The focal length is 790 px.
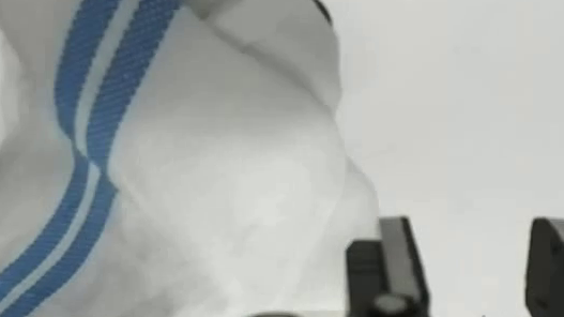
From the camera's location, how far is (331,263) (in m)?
0.232

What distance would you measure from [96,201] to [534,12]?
1.183ft

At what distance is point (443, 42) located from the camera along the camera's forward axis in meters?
0.504

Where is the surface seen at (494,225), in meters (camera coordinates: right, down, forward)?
(0.161, 0.051, 0.581)

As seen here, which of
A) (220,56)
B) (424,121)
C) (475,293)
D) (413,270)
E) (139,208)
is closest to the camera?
(413,270)

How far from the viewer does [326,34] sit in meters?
0.211

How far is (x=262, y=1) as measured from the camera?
0.199 m

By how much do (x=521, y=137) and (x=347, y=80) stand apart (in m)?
0.141

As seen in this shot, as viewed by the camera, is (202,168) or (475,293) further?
(475,293)

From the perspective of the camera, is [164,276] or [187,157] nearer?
[187,157]

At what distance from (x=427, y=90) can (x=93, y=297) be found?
1.082 feet

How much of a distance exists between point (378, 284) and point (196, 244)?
0.085 m

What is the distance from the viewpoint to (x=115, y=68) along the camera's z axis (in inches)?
8.11

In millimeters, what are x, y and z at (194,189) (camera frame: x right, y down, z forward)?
(-23, 8, 209)

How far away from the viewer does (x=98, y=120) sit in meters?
0.211

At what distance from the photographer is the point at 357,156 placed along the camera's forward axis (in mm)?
531

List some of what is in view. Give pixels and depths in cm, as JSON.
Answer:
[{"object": "white towel", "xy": [199, 215], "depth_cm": 21.3}]

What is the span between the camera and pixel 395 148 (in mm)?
532
